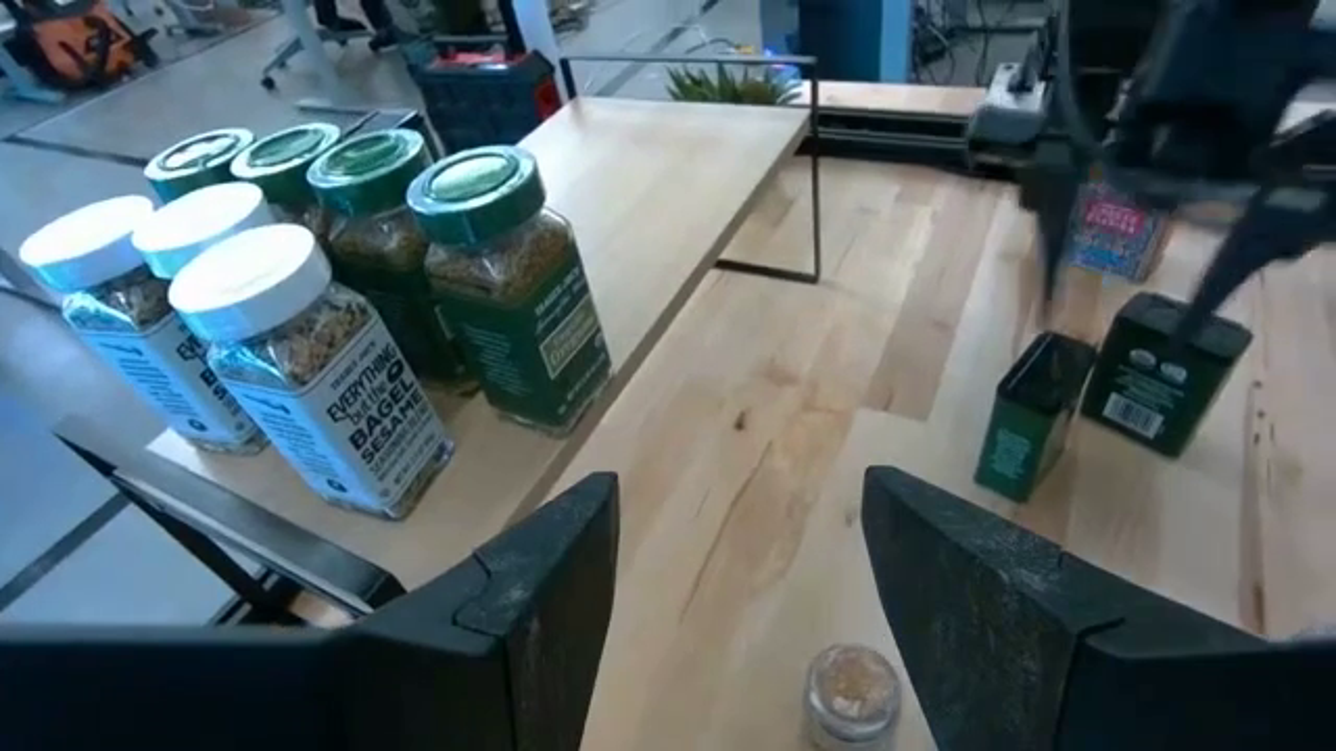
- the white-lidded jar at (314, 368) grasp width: 0.054m
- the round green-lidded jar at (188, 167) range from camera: 0.267m
